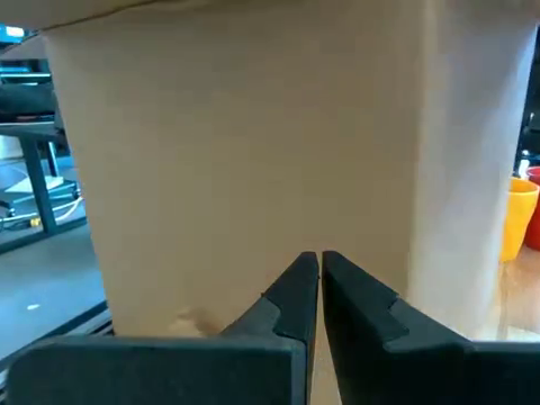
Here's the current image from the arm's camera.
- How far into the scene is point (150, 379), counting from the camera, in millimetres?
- about 36mm
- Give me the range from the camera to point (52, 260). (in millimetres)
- about 1924mm
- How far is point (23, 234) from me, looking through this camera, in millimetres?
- about 2248mm
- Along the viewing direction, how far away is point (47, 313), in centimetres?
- about 149.5cm
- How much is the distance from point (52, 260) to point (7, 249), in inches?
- about 12.9in
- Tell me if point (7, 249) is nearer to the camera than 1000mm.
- no
